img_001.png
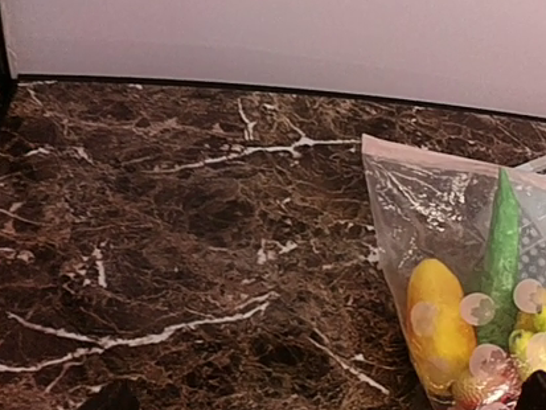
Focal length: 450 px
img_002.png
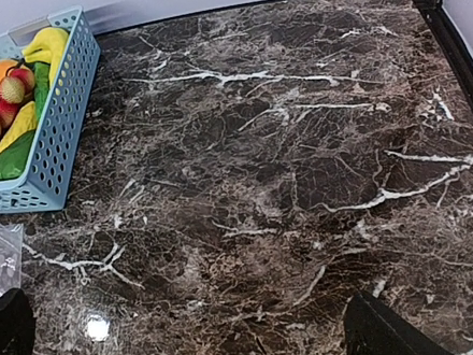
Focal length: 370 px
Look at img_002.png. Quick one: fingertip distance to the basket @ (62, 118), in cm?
roughly 36.0 cm
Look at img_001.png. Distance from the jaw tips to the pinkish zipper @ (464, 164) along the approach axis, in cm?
29.3 cm forward.
